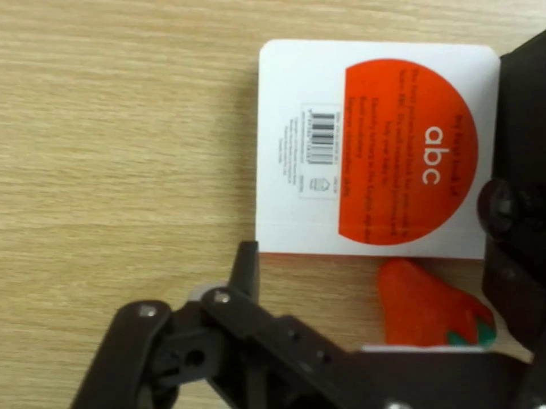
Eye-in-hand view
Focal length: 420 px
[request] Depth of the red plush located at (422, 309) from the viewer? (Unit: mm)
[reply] 158 millimeters from the camera.
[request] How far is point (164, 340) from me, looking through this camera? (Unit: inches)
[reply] 4.0 inches from the camera.
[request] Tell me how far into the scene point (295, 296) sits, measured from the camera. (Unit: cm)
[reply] Close to 19.4 centimeters.
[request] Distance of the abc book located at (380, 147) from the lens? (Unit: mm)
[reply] I'd say 174 millimeters.
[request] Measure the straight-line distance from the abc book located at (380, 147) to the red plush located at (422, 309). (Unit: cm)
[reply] About 6.8 centimeters.
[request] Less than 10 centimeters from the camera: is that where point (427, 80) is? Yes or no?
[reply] No.
